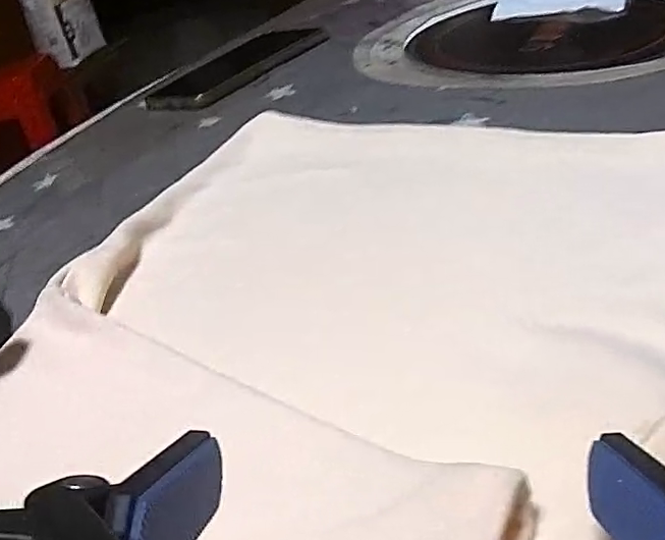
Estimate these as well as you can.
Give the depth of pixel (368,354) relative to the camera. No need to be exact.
0.25 m
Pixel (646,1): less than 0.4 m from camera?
No
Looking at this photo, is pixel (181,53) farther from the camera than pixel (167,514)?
Yes
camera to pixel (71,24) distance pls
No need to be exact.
2.20 m
